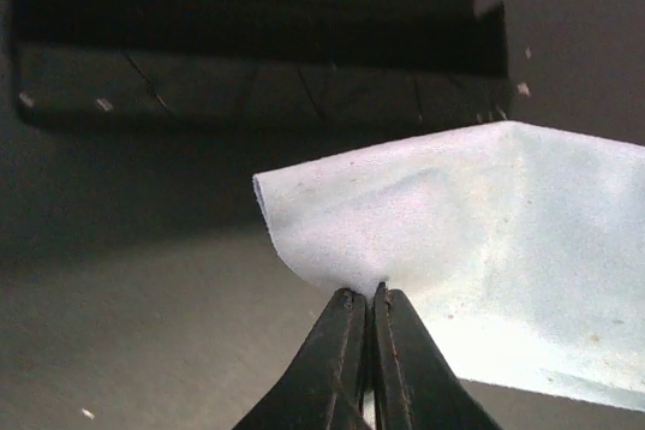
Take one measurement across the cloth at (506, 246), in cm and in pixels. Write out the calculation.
Physical size ~ 6.7 cm
Edges: (482, 380), (528, 125)
Size in pixels = sqrt((528 - 482)**2 + (380 - 125)**2) = 259 px
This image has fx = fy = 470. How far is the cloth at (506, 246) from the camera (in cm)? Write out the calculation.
Distance from the camera = focal length * physical size / size in pixels = 470 * 6.7 / 259 = 12.2 cm
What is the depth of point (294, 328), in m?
0.175
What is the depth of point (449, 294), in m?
0.113
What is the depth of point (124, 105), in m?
0.137
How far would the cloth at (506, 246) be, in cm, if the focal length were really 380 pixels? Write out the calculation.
Distance from the camera = focal length * physical size / size in pixels = 380 * 6.7 / 259 = 9.8 cm
